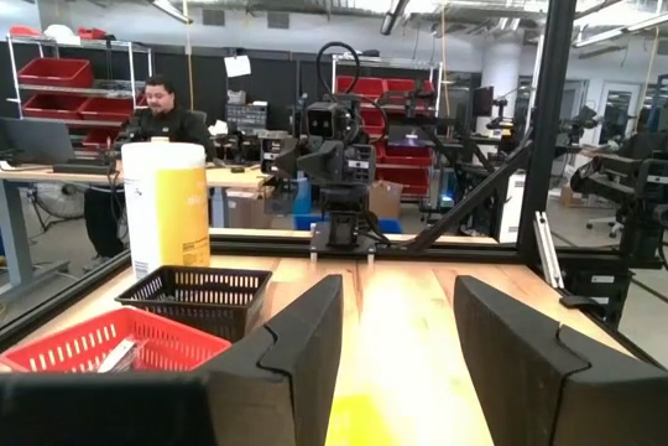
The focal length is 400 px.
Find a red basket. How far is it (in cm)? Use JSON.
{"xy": [89, 340], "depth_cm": 38.5}
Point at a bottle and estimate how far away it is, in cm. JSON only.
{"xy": [170, 205], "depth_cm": 53.5}
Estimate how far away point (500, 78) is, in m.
4.668
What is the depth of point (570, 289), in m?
0.778
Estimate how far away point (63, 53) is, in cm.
400.4
